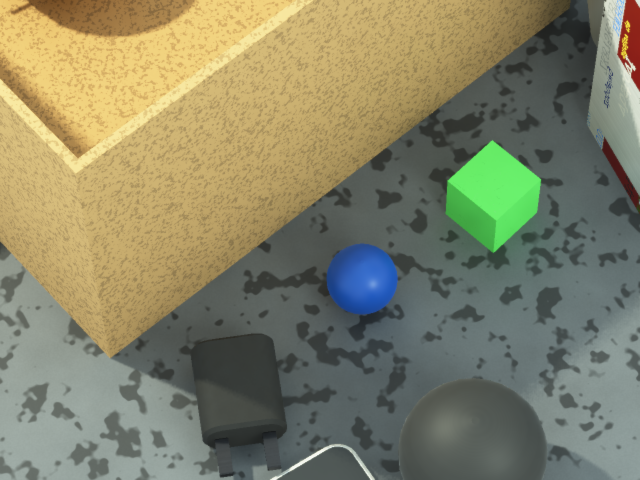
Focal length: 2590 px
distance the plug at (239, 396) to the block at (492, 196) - 0.16 meters
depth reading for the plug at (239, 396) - 1.18 meters
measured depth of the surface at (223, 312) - 1.23 meters
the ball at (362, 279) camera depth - 1.20 meters
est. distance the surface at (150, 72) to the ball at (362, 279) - 0.17 meters
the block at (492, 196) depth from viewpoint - 1.22 meters
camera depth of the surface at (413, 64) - 1.23 meters
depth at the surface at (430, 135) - 1.28 meters
